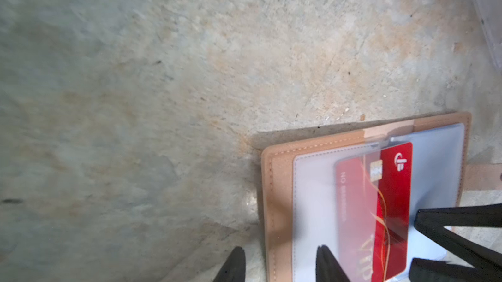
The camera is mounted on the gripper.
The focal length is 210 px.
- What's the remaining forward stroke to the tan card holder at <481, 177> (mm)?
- 78 millimetres
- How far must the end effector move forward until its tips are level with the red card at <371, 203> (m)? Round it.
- 0.03 metres
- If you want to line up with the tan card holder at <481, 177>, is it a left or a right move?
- right
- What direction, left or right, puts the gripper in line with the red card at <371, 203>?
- right
